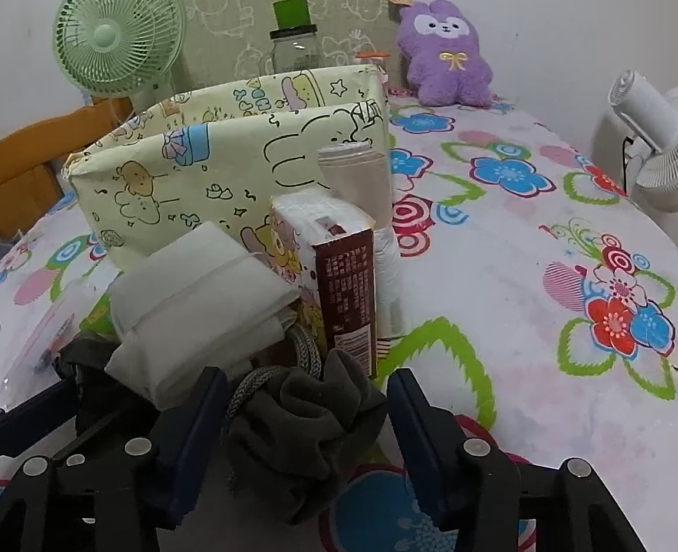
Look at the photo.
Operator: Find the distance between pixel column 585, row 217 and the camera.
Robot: 23.5 cm
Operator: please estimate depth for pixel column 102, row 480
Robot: 5.7 cm
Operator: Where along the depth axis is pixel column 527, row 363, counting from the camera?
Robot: 15.0 cm
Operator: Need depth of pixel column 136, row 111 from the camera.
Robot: 62.2 cm
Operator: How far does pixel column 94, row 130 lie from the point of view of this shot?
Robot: 60.2 cm
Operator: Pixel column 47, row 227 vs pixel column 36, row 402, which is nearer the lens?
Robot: pixel column 36, row 402
